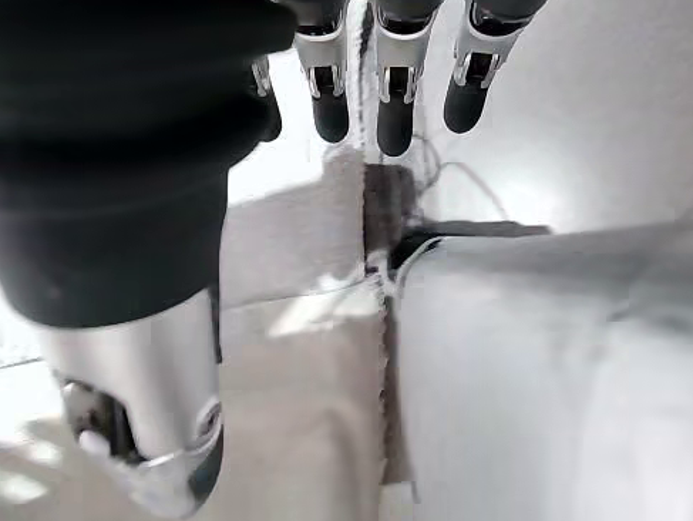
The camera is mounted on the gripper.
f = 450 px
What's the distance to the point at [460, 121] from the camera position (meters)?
0.172 meters

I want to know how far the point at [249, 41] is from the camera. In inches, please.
2.6 inches

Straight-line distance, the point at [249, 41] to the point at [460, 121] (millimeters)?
123 millimeters

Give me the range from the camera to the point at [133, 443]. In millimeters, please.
91 millimeters

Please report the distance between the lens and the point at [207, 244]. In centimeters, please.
8.2 centimeters

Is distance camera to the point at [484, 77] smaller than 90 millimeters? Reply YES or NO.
NO

